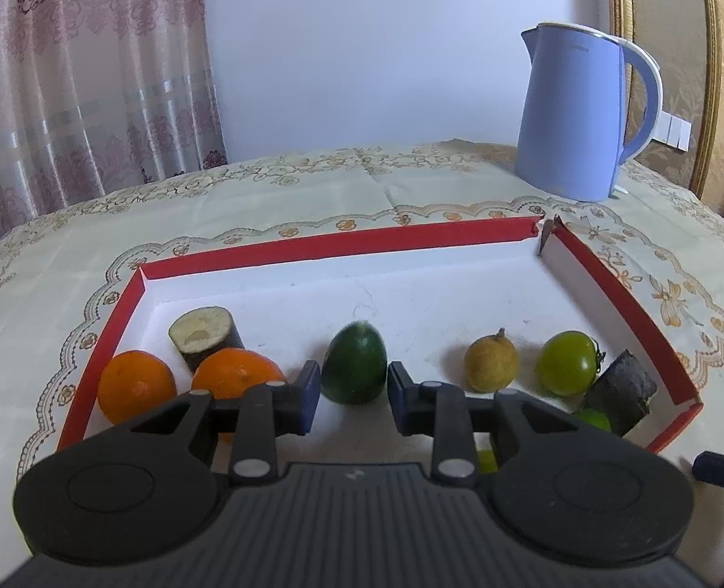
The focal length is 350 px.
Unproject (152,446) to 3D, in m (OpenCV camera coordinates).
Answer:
(-0.045, 0.034, 0.060)

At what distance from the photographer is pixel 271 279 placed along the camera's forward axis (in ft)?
0.776

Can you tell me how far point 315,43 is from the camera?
2.776 ft

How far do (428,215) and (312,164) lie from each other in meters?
0.218

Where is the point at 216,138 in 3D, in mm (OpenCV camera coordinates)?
(-519, -556, 1083)

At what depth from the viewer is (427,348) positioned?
19.7 cm

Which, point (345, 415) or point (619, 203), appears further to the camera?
point (619, 203)

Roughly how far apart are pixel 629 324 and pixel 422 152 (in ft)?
1.381

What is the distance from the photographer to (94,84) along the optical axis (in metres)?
0.556

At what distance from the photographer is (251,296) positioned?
0.233m

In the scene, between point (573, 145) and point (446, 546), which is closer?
point (446, 546)

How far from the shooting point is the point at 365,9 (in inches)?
29.74

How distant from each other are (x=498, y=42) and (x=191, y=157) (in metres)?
1.053

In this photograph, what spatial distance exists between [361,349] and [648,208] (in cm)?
49.9

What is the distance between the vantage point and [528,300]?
22.5 cm

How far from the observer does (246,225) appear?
328 mm

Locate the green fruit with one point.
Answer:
(354,362)

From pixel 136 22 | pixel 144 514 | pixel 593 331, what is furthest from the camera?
pixel 136 22

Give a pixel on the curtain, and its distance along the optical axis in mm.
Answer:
(98,90), 575 mm
